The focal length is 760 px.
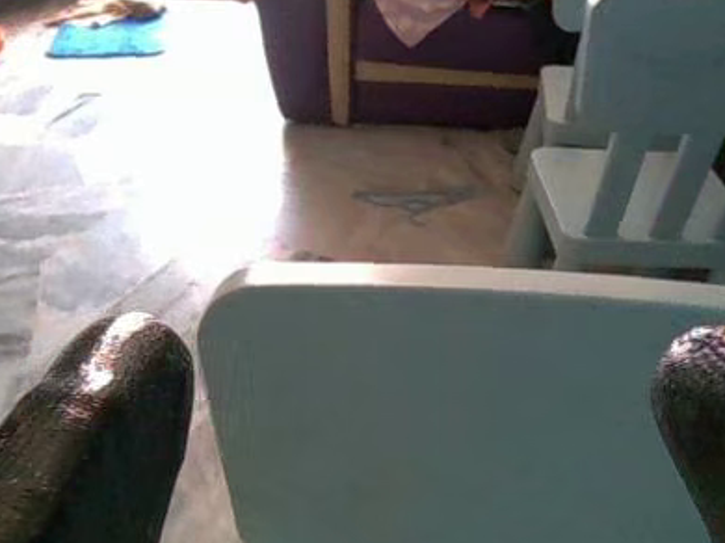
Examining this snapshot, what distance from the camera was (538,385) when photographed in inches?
15.19

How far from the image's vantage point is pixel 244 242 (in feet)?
5.27

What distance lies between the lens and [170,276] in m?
1.51

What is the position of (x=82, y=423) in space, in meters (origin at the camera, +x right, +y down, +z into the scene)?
(-0.027, 0.015, 0.073)

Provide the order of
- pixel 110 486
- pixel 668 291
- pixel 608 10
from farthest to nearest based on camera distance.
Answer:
pixel 608 10 > pixel 668 291 > pixel 110 486

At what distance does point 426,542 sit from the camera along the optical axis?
0.43 m

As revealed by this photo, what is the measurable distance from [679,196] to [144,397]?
1070 millimetres

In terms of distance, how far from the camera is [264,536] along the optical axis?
1.458 ft

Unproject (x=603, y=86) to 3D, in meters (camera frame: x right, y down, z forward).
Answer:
(0.293, -0.224, 0.929)

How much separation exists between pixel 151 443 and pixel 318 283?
0.958 ft

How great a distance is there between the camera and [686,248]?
1.09m

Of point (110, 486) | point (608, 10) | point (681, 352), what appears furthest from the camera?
point (608, 10)

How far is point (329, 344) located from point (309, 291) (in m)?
0.03

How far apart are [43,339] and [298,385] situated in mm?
1094

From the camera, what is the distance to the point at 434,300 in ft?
1.23

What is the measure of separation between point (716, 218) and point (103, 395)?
114.1 cm

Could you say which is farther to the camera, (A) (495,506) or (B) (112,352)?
(A) (495,506)

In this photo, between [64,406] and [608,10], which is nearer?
[64,406]

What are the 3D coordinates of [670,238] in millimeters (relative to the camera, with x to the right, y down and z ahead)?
(445, -46, 1091)

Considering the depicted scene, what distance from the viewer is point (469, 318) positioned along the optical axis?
377 millimetres

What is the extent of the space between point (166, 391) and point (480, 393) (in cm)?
31.4

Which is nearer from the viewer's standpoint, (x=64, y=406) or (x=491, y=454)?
(x=64, y=406)

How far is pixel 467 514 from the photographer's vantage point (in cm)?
42.3
